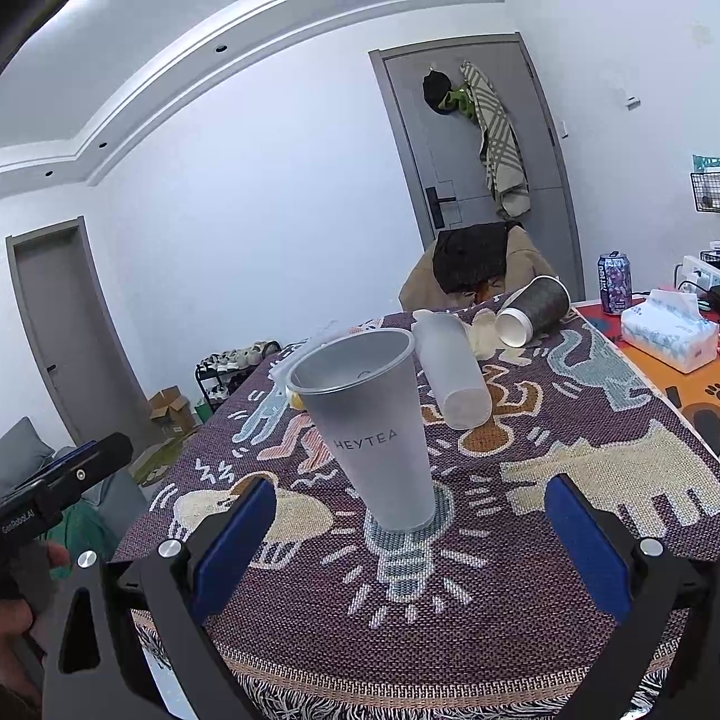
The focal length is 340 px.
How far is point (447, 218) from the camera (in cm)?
170.8
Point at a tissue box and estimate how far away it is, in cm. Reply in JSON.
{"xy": [665, 326], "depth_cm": 35.8}
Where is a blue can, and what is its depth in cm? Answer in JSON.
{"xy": [616, 291], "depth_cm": 52.2}
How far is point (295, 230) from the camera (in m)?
1.779
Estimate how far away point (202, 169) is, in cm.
158.2
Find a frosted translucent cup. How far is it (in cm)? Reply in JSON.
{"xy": [358, 383], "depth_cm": 18.3}
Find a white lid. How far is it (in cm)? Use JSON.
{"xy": [514, 331], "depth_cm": 51.0}
